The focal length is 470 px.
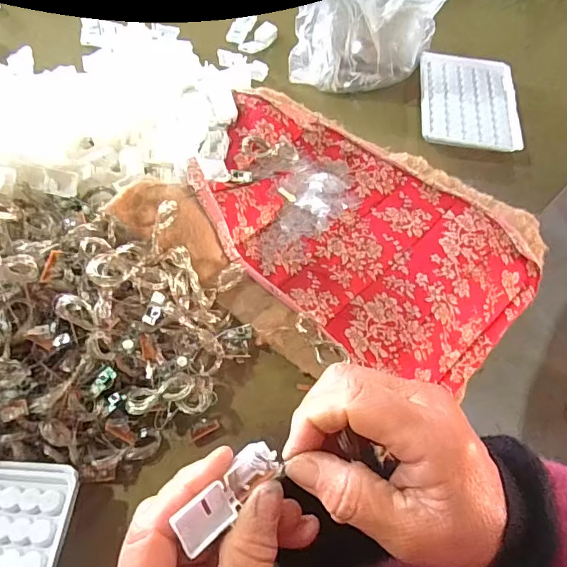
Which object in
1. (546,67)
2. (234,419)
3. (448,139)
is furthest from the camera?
(546,67)

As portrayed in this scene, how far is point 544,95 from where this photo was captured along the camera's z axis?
530mm

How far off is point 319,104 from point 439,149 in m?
0.14

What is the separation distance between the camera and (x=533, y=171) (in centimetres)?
46.5

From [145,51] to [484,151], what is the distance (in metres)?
0.36

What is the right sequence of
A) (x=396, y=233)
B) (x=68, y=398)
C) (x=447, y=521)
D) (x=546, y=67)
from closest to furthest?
(x=447, y=521)
(x=68, y=398)
(x=396, y=233)
(x=546, y=67)

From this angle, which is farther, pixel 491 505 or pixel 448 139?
pixel 448 139

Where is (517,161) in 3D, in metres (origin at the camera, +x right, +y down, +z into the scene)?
(0.233, -0.121, 0.471)

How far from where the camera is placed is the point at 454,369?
0.39 metres

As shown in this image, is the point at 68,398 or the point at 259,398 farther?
the point at 259,398

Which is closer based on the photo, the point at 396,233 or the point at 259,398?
the point at 259,398

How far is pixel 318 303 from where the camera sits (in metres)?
0.37

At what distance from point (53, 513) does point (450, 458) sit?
8.75 inches

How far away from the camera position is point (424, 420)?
8.31 inches

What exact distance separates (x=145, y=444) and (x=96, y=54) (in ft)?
1.27

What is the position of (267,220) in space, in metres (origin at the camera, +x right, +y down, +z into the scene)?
(-0.014, -0.054, 0.405)

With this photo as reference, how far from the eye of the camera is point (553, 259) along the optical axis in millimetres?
1246

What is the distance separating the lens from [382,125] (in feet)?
1.62

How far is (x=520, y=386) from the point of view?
1.14 m

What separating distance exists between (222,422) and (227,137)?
262 mm

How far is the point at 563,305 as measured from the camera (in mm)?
1186

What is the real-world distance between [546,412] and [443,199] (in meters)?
0.86

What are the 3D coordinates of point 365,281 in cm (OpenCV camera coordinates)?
(6.7, -0.1, 38.7)
